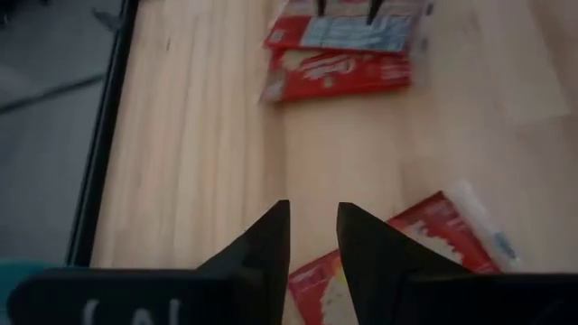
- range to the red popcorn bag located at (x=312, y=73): 314 millimetres.
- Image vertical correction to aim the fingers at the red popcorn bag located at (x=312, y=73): Up.
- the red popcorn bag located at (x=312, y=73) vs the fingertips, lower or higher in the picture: Higher.
